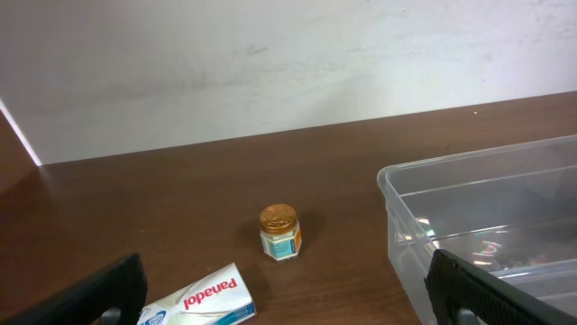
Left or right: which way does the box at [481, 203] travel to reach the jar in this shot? Left.
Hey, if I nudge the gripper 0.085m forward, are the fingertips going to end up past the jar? No.
